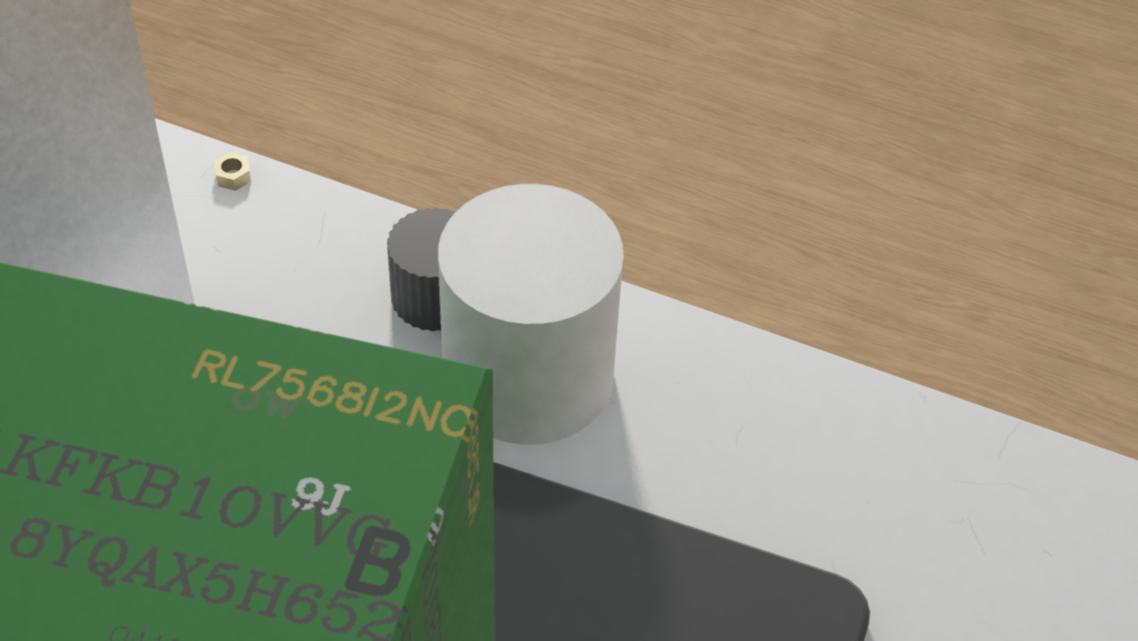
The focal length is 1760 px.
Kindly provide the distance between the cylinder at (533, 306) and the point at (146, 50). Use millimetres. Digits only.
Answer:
1285
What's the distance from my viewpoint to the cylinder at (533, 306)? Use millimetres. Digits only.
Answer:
419
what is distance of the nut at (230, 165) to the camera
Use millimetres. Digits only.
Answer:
511
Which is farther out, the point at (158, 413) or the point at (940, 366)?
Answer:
point at (940, 366)
